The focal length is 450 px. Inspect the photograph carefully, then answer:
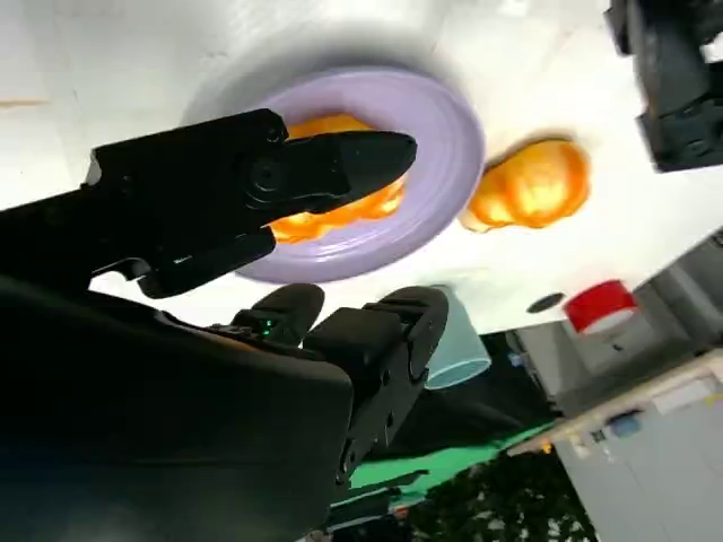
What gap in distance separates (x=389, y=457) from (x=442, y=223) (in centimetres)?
71.0

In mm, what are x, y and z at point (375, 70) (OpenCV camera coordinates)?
(7, -100, 214)

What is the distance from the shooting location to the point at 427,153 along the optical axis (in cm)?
29.8

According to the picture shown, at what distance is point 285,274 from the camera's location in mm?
348

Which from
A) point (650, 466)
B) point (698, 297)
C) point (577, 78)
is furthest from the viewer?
point (650, 466)

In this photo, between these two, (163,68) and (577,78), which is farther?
(577,78)

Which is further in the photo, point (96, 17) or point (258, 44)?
point (258, 44)

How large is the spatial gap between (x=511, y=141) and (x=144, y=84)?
0.24 metres

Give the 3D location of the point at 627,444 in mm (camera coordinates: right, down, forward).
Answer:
(1262, 805, 2083)

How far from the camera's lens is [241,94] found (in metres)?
0.23

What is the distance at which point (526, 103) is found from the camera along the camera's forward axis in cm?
29.5

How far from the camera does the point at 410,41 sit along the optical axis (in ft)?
0.76

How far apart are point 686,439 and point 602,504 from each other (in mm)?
707

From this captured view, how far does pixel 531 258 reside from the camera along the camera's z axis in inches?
19.90

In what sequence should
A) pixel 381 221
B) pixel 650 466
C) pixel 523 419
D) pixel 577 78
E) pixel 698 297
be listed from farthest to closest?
pixel 650 466 > pixel 698 297 > pixel 523 419 > pixel 381 221 > pixel 577 78

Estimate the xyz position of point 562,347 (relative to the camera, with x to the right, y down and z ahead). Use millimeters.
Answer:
(921, 331, 2031)

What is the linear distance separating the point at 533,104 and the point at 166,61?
0.23 meters

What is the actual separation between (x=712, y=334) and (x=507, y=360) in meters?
1.11

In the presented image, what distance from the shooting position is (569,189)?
12.88 inches

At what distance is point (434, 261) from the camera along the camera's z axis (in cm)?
44.7

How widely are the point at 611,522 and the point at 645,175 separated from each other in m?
2.52

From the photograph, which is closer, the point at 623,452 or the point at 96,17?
the point at 96,17

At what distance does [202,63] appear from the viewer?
0.21m
